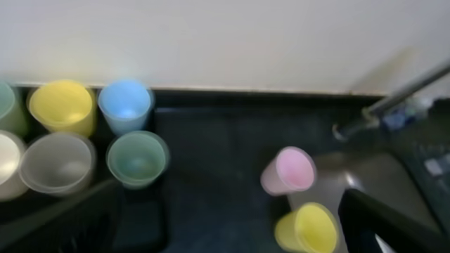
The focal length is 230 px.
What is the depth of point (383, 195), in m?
0.571
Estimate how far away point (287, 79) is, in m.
0.510
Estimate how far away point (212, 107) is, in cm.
51.0
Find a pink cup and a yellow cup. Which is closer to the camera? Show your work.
Pink cup: pixel (288, 176), depth: about 42.5 cm
Yellow cup: pixel (306, 234), depth: about 38.5 cm
Compare the depths: 38.5 < 42.5
Closer: yellow cup
